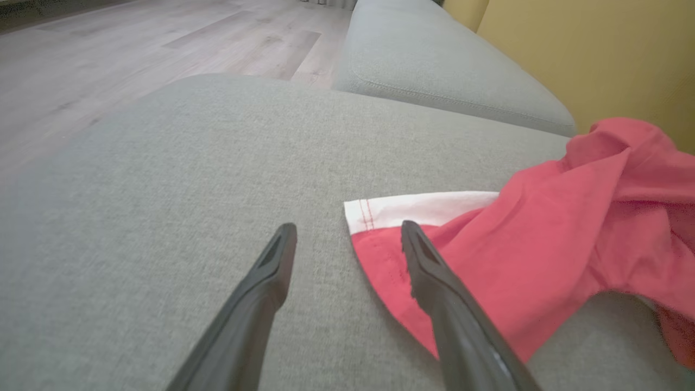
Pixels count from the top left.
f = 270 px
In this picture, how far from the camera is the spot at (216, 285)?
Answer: 14.5cm
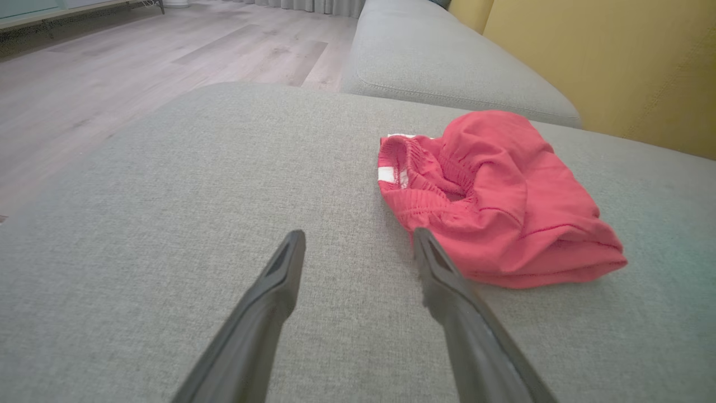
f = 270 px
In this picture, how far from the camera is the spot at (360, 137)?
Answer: 29.1cm
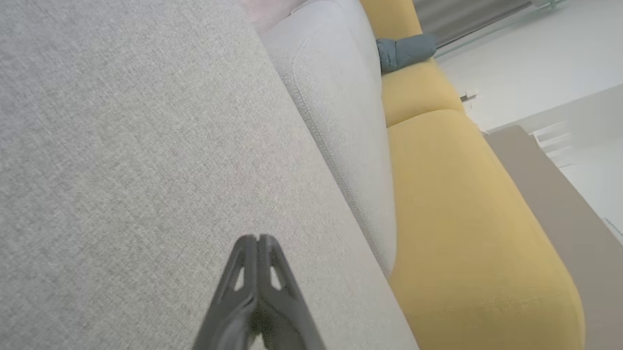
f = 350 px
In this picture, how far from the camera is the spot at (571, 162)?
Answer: 189.2cm
